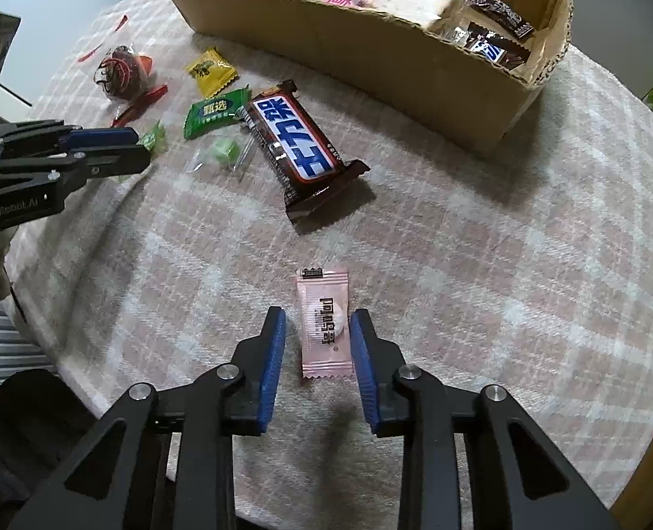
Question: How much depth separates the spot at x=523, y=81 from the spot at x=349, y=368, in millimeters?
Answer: 56 millimetres

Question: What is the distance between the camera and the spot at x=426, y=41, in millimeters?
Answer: 78 millimetres

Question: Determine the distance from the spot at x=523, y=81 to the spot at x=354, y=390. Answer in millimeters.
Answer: 143 millimetres

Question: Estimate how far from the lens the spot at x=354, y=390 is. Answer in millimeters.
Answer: 124 millimetres

